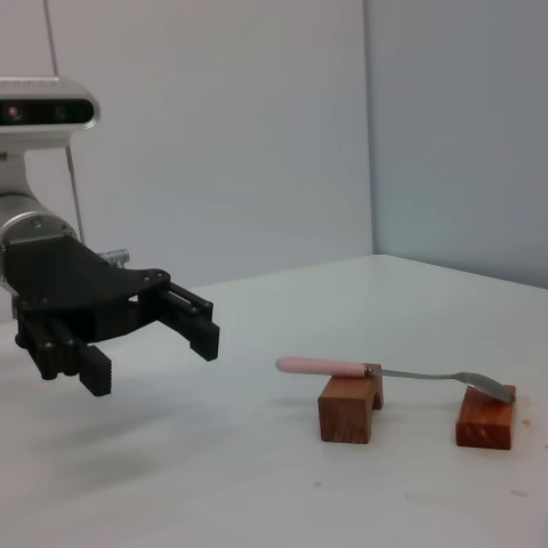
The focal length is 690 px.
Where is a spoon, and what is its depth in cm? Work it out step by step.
Location: (305, 365)
Edge pixels: (278, 359), (510, 390)
Size in the image = √((510 − 278)² + (390 − 359)²) = 234 px
Physical size ≈ 14.6 cm
Distance from the camera = focal length × physical size / size in the image = 690 × 14.6 / 234 = 43.1 cm
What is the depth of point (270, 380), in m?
0.534
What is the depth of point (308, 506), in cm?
35.4
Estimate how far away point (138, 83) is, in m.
0.801
